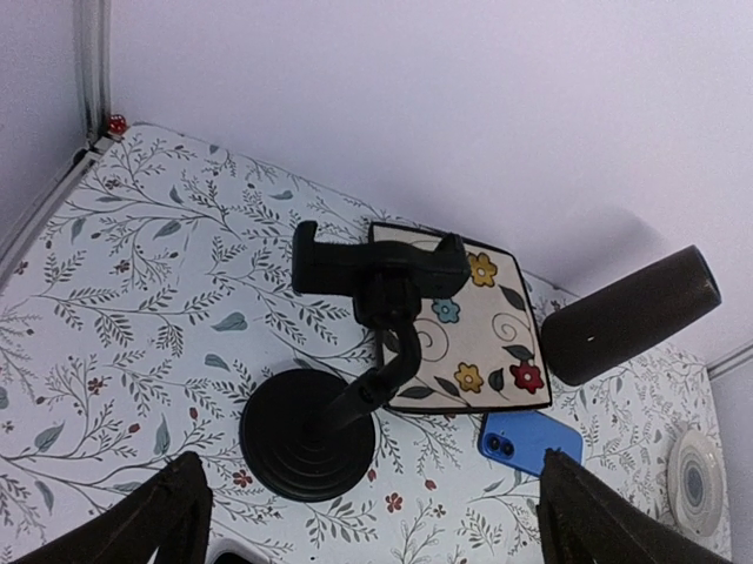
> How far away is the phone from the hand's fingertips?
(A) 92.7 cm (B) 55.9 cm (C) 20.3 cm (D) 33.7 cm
D
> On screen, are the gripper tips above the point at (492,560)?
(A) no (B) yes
B
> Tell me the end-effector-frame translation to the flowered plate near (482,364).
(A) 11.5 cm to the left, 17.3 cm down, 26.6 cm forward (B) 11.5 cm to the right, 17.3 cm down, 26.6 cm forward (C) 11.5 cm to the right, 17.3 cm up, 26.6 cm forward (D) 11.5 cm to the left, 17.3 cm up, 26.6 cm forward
B
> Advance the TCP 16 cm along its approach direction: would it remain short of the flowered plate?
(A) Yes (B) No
A
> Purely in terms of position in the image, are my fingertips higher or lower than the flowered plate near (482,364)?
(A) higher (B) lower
B
